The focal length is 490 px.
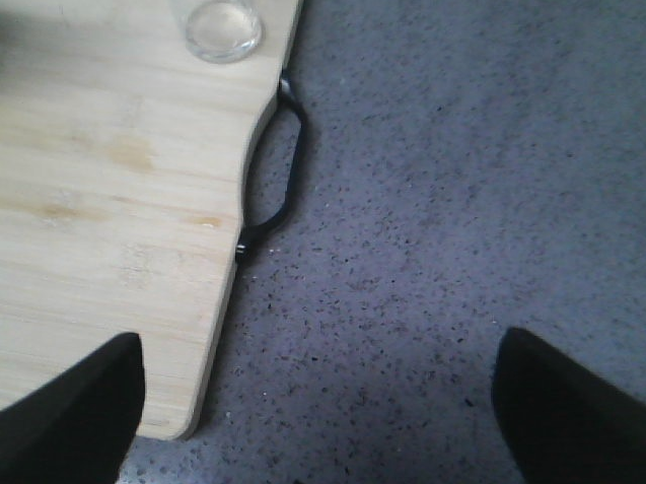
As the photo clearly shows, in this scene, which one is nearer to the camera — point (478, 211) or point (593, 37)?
point (478, 211)

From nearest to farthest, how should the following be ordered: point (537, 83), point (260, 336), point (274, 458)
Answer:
point (274, 458) → point (260, 336) → point (537, 83)

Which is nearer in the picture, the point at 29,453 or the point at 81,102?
the point at 29,453

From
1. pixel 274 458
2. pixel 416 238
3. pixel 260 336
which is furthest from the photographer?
pixel 416 238

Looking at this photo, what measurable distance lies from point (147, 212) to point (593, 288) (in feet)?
0.723

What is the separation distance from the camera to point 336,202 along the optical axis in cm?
26.0

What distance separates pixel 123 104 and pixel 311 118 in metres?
0.100

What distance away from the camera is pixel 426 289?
0.798ft

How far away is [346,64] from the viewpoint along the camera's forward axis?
0.299 metres

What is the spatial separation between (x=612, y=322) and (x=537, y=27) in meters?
0.193

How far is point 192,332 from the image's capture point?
21.2 cm

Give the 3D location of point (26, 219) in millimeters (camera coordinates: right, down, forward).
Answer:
(-135, -10, 230)

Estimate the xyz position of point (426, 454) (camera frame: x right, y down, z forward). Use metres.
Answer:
(0.044, 0.090, 0.213)

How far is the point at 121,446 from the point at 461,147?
23.8cm

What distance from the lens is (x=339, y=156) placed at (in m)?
0.272

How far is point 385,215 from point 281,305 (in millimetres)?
72

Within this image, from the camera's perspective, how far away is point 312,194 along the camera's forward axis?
0.262m

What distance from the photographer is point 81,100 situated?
0.848ft

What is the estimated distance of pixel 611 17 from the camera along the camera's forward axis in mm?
327

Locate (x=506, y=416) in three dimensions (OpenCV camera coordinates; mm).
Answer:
(37, 35, 101)

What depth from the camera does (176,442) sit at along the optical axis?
210 millimetres

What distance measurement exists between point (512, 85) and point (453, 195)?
0.291ft
